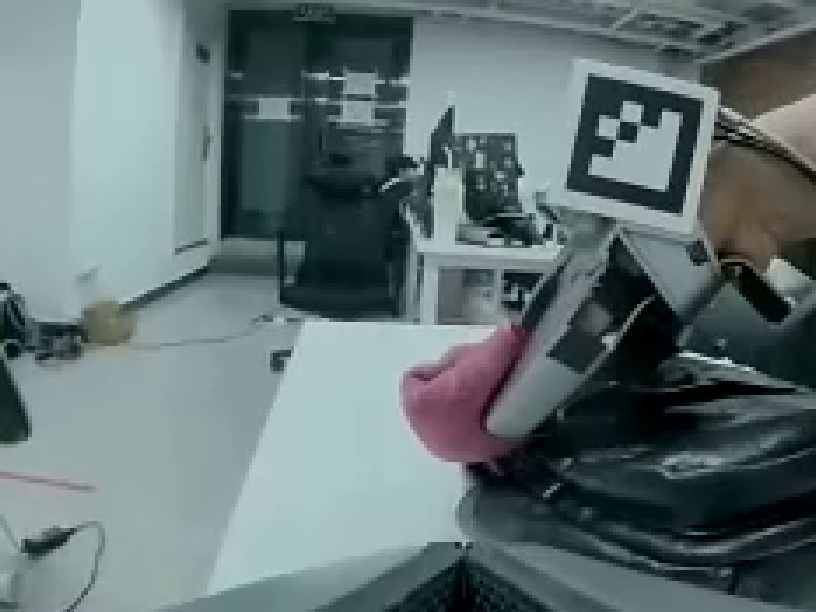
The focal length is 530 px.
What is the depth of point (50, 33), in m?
2.33
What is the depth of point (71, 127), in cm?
246.4
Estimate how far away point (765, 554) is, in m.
0.15
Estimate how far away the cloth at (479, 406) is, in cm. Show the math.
True span: about 5.9 cm
Endpoints: (452, 352), (503, 452)
Span in pixels = sqrt((503 - 452)^2 + (452 - 352)^2) = 112 px
Depth = focal length * true span / span in pixels = 530 * 5.9 / 112 = 27.9 cm
